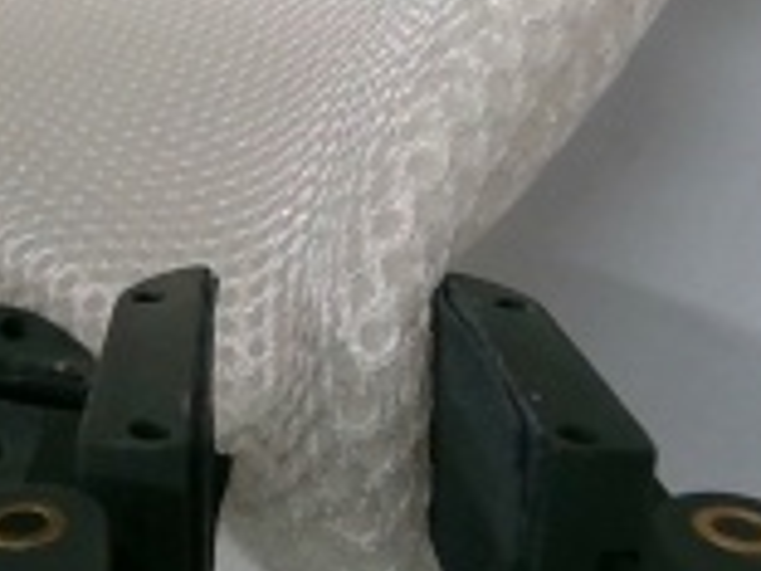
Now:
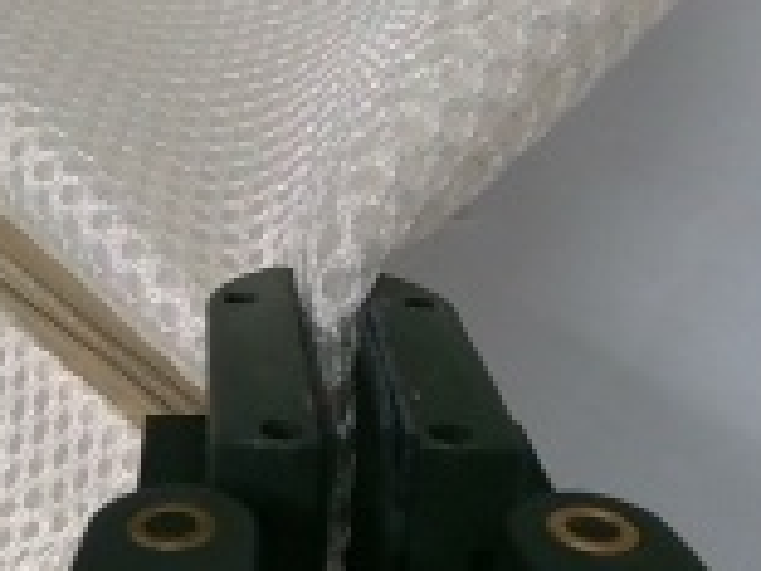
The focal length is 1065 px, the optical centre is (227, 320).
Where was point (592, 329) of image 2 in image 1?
[690, 245]
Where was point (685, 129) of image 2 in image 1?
out of view
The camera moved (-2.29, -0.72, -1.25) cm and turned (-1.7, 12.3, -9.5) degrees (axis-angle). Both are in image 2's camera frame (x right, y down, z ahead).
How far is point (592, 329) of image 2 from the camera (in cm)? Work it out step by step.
Same point in image 1: (690, 245)
Lens distortion: small
With the camera's turn undone = (690, 245) rotated by (1.7, -12.3, 9.5) degrees = (447, 274)
Shift in x = 447 − 592 = -145 px
Pixels from centre = 447 − 227 = 220 px
Depth = (focal length × move right − pixels from centre × move ahead) / shift = (1065 × (-2.29) − 220 × (-1.25)) / (-145) = (-2438.85 − (-275)) / (-145) = -2163.85 / (-145) = 14.9 cm
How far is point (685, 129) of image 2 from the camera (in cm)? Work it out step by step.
Same point in image 1: out of view, so can't triangulate
Depth ≈ 15.5 cm
